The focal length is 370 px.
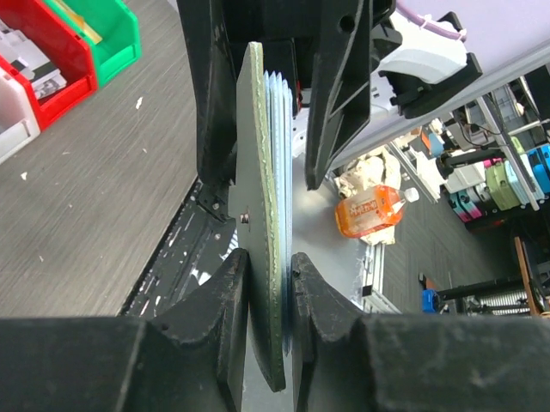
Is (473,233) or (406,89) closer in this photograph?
(406,89)

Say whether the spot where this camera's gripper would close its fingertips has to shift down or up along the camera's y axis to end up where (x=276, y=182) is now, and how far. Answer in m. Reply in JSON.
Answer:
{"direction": "up", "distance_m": 0.026}

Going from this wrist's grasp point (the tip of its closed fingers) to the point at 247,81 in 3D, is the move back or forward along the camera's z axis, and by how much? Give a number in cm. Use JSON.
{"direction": "back", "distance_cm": 3.5}

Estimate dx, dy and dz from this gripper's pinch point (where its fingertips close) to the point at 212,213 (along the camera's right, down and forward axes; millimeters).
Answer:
(-106, -6, 503)

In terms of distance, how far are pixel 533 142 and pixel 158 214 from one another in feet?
17.535

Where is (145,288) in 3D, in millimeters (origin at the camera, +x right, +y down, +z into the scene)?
(-181, 116, 517)

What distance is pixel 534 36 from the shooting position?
69.0 cm

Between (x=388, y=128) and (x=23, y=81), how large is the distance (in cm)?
74.6

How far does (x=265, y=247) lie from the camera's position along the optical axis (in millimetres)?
112

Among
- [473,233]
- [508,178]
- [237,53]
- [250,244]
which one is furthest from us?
[473,233]

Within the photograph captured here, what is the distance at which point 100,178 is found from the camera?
0.527 metres

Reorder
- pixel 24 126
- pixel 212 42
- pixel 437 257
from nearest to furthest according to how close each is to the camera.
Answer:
pixel 212 42
pixel 24 126
pixel 437 257

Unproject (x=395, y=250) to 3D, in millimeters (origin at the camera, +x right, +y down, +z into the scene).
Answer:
(1090, 400, 3355)

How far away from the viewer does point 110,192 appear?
52.9 centimetres

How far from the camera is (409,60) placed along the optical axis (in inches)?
15.86

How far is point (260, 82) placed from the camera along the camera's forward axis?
0.111 m

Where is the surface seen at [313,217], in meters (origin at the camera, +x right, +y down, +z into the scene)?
(0.091, 0.028, 0.888)

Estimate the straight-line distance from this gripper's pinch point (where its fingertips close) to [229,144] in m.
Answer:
0.085

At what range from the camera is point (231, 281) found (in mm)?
102

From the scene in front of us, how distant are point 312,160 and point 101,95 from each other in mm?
513

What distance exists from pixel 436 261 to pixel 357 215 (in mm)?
3481

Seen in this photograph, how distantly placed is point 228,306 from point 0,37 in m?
0.560

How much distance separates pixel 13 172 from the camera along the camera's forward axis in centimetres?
44.5

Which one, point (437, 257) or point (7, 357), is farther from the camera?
point (437, 257)

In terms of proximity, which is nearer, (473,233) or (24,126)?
(24,126)

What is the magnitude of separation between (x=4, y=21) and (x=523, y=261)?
338.3 cm

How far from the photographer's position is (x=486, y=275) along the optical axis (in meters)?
5.173
